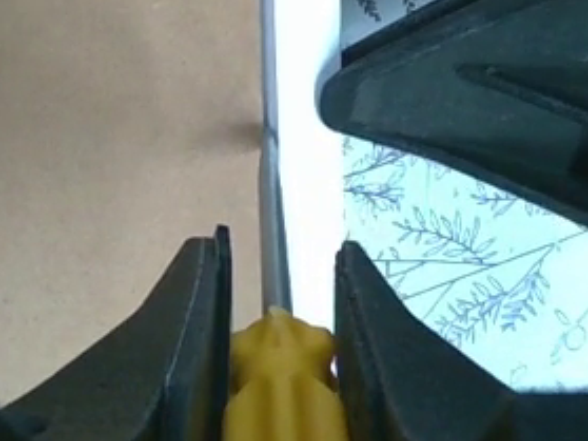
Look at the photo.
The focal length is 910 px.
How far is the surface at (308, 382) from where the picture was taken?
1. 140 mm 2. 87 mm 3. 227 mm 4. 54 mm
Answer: 2
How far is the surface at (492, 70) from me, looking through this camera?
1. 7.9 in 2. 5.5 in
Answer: 1
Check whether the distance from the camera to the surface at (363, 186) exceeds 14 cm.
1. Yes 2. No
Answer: 1
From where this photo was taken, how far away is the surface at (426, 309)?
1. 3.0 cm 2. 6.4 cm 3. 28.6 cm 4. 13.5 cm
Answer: 3
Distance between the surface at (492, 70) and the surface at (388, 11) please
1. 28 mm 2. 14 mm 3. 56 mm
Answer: 3
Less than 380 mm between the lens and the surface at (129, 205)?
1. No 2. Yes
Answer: 2
